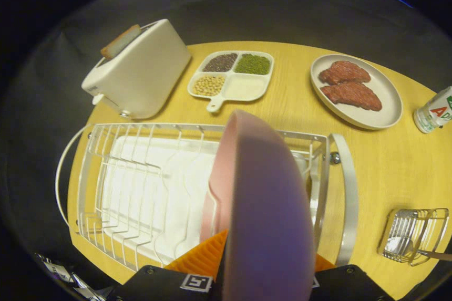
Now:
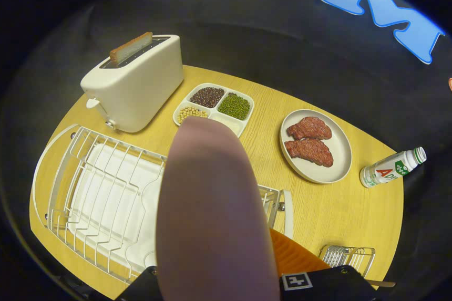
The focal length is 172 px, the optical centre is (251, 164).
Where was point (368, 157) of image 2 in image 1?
[415, 99]
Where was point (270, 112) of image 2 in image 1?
[294, 63]
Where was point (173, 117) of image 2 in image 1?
[188, 90]
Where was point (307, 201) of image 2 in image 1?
[363, 154]
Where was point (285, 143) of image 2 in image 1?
[321, 89]
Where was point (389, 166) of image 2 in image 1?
[442, 103]
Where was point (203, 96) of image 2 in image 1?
[216, 64]
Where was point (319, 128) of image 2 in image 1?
[354, 71]
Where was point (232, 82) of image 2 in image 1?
[243, 45]
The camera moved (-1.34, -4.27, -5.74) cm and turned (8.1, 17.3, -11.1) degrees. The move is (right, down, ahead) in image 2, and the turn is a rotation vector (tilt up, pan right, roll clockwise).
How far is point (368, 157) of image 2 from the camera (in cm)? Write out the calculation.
Match in image 1: (415, 99)
Lens distortion: too large to triangulate
Depth ≈ 43.9 cm
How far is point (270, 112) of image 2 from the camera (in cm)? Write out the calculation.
Match in image 1: (294, 63)
Lens distortion: too large to triangulate
Depth ≈ 41.3 cm
